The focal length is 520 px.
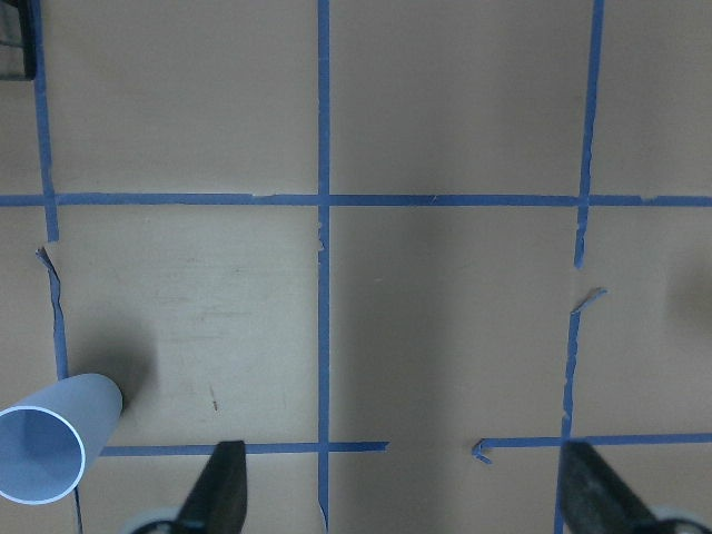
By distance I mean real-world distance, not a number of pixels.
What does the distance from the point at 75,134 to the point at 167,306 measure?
0.169m

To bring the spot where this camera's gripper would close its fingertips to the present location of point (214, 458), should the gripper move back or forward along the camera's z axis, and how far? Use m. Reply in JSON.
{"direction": "back", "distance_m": 0.027}

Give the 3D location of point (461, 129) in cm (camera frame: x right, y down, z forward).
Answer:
(9.2, -12.5, 46.4)

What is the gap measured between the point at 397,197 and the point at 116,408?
0.316m

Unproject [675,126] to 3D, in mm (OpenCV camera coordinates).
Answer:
(291, -131, 473)

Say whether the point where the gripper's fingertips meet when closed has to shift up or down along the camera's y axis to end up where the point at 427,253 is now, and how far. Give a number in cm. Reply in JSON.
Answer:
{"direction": "up", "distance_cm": 7.2}

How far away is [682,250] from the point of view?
0.491 meters

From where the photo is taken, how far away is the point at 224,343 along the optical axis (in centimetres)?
48.2

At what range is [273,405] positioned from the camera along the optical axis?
49.4cm

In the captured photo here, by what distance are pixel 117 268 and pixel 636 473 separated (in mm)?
547

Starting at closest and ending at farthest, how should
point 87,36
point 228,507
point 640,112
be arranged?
1. point 228,507
2. point 87,36
3. point 640,112

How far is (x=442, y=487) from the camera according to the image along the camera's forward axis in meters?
0.516

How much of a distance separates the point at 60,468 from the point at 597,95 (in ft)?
1.849

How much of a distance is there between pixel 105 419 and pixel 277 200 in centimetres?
23.6

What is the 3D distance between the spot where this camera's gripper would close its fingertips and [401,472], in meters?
0.381

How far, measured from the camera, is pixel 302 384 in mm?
492

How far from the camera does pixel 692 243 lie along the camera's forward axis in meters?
0.491

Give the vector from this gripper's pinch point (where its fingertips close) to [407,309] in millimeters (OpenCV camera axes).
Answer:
(33, -19, 326)

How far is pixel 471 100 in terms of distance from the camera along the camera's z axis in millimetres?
460

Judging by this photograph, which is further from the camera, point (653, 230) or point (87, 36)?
point (653, 230)

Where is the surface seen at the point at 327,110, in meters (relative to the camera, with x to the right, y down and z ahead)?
(-0.028, -0.140, 0.456)

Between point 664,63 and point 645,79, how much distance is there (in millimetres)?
22

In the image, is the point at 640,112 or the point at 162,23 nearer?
the point at 162,23

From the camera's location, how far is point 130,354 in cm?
48.0

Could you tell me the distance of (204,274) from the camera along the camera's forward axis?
0.472 metres

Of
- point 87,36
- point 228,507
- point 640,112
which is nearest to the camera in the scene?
point 228,507

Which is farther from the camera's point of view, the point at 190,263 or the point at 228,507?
the point at 190,263
